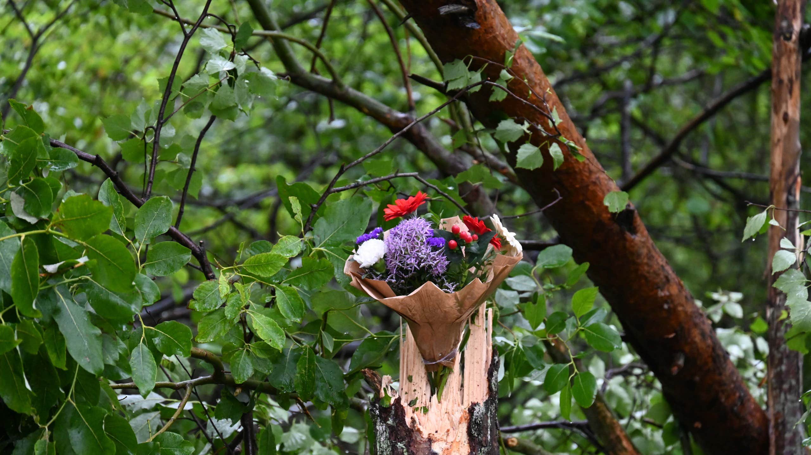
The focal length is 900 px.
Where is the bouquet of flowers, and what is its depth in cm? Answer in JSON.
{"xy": [433, 272], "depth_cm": 149.0}
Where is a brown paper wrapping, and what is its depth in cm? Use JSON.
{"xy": [436, 306], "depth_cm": 145.8}
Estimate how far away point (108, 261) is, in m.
1.281
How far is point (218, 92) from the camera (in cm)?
185.0
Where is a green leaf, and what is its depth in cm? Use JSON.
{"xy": [77, 330], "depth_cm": 127.9}
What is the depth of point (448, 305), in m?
1.462
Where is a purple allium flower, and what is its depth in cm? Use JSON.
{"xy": [413, 250], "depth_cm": 147.8}
